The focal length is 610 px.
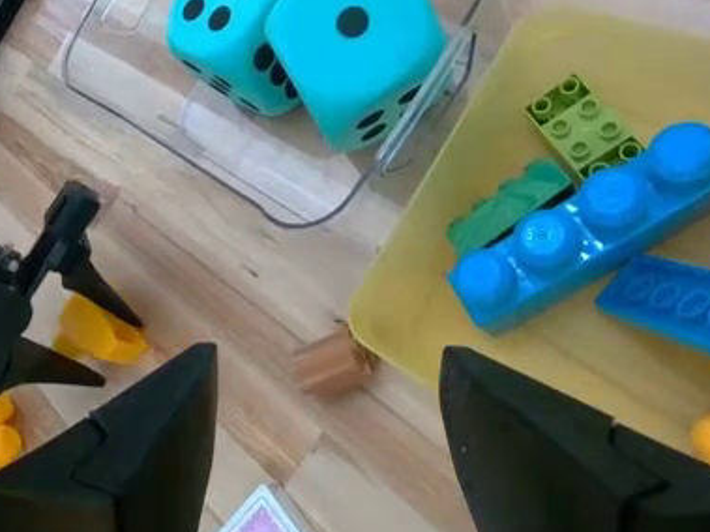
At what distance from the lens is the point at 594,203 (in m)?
0.277

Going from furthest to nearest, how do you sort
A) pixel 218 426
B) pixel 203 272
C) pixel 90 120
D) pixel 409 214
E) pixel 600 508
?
pixel 90 120 → pixel 203 272 → pixel 218 426 → pixel 409 214 → pixel 600 508

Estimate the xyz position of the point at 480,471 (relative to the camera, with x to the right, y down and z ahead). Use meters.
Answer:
(0.018, 0.030, 0.092)

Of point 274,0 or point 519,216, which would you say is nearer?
point 519,216

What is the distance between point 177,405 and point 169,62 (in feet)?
1.568

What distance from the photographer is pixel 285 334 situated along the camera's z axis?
1.272ft

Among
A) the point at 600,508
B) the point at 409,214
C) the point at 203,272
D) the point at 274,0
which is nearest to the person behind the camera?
the point at 600,508

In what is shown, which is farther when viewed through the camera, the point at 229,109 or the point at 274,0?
the point at 229,109

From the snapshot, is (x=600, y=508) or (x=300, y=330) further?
(x=300, y=330)

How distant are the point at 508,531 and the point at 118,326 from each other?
1.243 ft

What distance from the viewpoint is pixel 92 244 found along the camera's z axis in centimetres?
47.8

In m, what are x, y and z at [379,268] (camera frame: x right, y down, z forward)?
(0.011, 0.001, 0.304)

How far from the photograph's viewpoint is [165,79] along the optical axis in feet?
1.614

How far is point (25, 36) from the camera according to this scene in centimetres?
59.5

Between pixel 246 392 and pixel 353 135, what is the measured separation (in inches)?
6.89

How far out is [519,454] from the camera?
8.2 centimetres

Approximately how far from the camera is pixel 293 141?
0.423 m

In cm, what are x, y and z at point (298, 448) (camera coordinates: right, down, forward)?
(-3.5, 11.0, 36.5)

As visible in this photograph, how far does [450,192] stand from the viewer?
0.320 metres

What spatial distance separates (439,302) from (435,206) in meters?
0.062

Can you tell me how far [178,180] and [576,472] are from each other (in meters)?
0.428

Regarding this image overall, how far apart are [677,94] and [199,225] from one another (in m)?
0.300

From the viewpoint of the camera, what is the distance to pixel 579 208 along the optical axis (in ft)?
0.929
